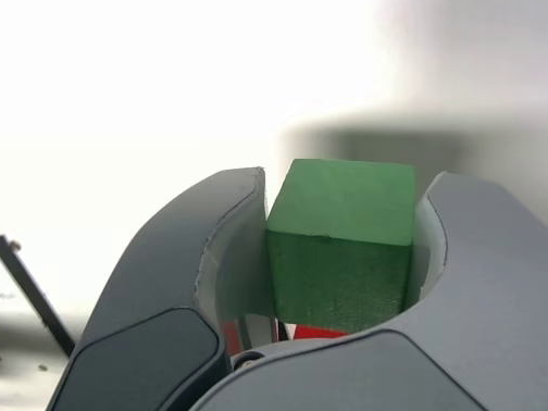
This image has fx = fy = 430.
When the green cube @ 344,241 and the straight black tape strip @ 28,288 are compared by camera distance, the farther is the straight black tape strip.
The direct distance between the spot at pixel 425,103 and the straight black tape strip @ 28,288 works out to 308 mm.
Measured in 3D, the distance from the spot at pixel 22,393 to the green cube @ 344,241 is 452 mm.
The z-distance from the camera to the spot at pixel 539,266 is 71 mm.
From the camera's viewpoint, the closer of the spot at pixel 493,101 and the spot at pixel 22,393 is the spot at pixel 493,101.
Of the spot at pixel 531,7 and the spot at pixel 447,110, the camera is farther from the spot at pixel 447,110.
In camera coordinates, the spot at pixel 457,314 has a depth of 64 mm.
